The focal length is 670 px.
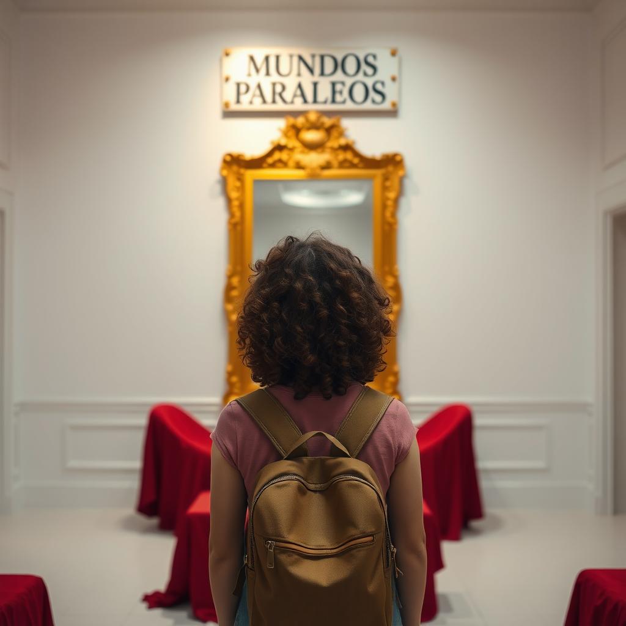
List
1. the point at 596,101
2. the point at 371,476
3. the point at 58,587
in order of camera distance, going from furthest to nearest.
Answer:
1. the point at 596,101
2. the point at 58,587
3. the point at 371,476

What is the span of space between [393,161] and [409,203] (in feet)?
1.05

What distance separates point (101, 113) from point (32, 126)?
19.6 inches

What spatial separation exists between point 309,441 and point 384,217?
3.62 meters

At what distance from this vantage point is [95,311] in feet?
15.8

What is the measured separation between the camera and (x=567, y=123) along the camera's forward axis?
4801 millimetres

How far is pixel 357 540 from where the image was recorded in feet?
3.82

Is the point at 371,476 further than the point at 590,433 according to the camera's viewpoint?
No

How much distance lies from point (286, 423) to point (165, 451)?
3.21 m

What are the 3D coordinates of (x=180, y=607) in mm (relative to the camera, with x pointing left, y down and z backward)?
(609, 1355, -3090)

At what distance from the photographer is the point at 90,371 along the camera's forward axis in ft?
15.8

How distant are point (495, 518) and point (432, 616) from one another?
1.78 meters

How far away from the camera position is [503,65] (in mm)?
4785

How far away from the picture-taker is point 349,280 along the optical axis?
1.30m

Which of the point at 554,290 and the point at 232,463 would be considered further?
the point at 554,290

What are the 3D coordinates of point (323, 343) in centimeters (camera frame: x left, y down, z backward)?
(-2, 6, -129)

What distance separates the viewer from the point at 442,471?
166 inches

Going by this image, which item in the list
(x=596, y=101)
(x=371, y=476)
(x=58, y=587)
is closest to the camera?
(x=371, y=476)

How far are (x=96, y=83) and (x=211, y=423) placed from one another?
8.41 feet

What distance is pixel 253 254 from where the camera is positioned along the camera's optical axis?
4766 millimetres

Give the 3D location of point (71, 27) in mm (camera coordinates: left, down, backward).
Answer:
(1717, -2030, -4770)

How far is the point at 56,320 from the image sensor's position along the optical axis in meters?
4.81

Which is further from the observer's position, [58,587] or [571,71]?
[571,71]
